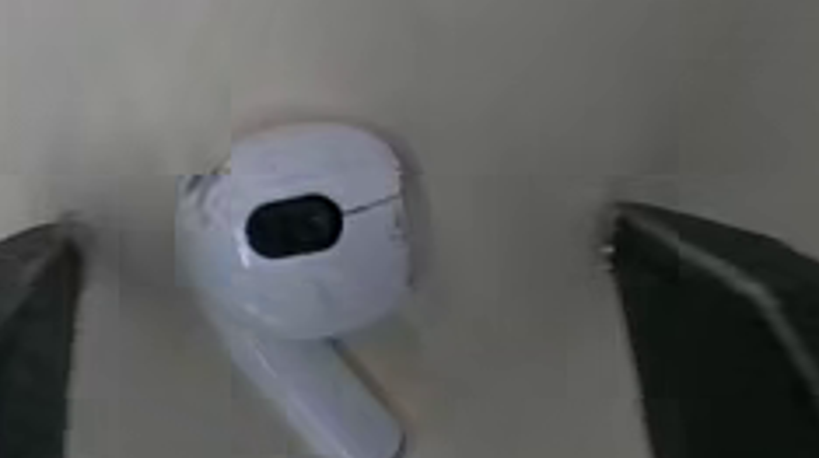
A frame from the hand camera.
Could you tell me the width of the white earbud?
15 mm
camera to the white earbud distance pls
99 mm
